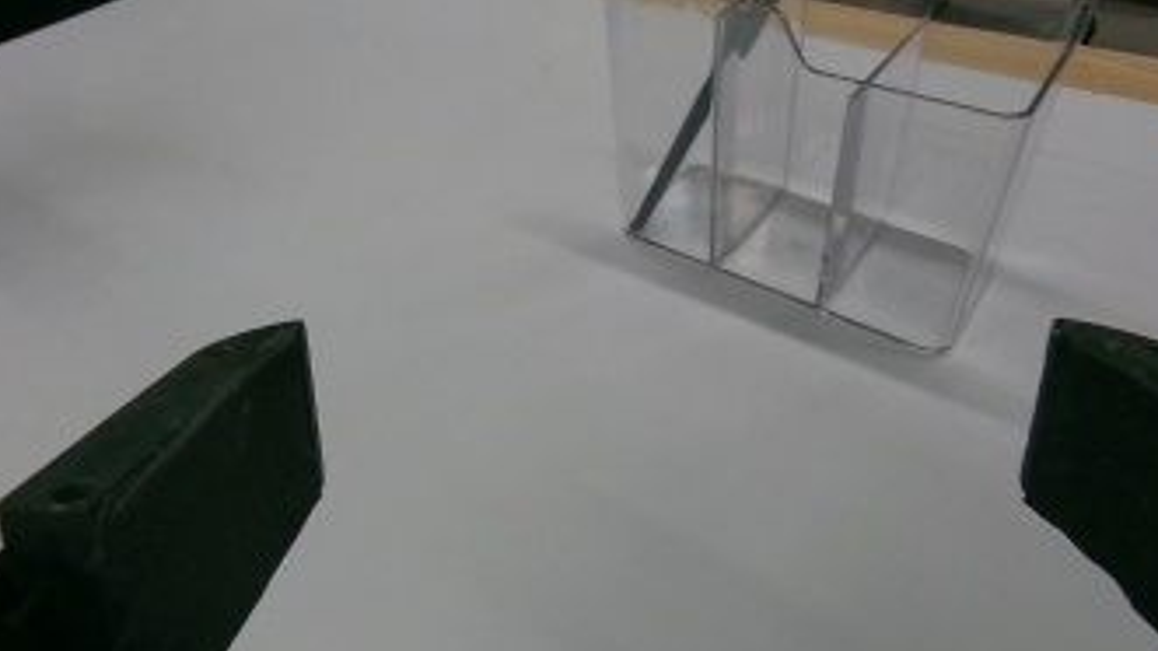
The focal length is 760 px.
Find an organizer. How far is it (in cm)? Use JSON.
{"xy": [914, 99], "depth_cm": 19.1}
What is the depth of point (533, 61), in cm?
41.7
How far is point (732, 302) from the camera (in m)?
0.265
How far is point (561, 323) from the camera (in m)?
0.264
